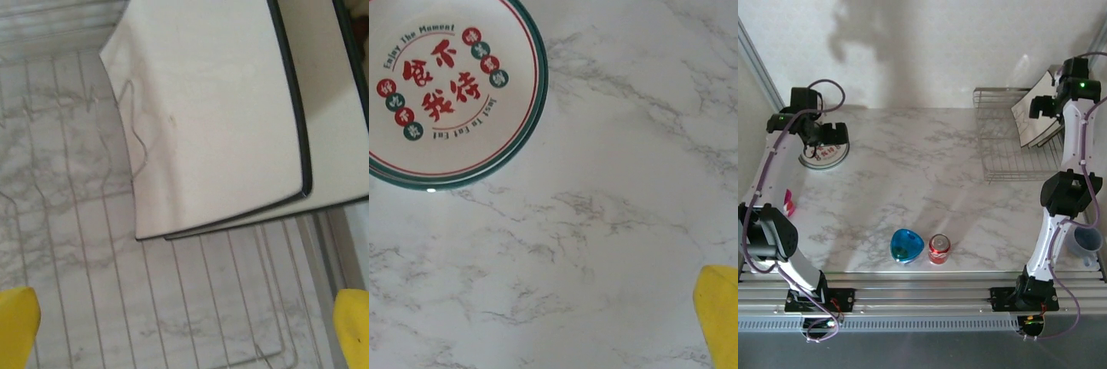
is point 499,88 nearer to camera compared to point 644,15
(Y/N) Y
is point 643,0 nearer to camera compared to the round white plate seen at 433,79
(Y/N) N
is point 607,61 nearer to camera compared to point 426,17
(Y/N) N
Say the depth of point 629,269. 32.0 cm
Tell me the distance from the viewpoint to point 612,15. 32.8 cm
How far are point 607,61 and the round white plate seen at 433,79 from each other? 16.5 cm
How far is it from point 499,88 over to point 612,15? 14.2 cm
